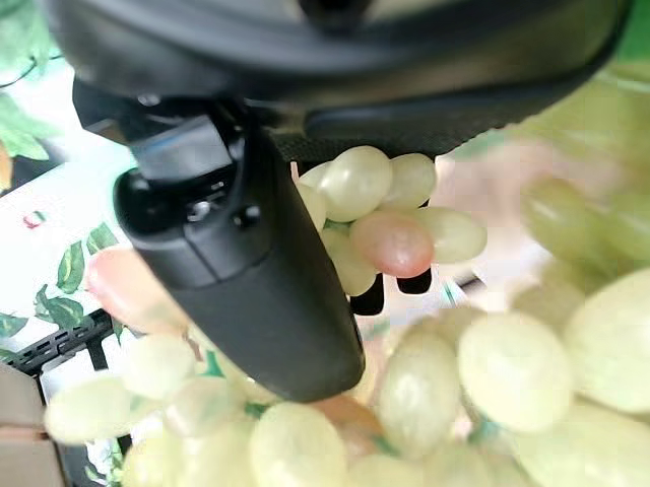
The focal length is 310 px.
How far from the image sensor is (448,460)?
79 millimetres

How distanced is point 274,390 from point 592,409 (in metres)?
0.07

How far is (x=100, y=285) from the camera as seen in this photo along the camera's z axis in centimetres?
9.6

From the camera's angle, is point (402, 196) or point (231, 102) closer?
point (231, 102)

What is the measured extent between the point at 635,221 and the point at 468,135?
0.184ft

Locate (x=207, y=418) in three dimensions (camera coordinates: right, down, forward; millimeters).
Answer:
(-31, 45, 82)

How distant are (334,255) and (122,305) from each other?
0.07 m

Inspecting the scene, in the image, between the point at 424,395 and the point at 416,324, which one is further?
the point at 416,324

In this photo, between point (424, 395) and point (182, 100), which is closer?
point (182, 100)

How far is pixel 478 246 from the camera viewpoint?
0.11 meters

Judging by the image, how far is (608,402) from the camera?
65 millimetres

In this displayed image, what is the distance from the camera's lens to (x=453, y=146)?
0.330ft

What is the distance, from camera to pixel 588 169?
0.13 meters

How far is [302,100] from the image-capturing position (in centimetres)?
5.1

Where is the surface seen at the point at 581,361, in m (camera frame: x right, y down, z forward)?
(0.057, 0.025, 0.067)

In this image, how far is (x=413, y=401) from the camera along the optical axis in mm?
81

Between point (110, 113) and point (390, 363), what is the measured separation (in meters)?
0.09

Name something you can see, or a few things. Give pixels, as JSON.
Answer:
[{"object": "grapes", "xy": [386, 219]}]
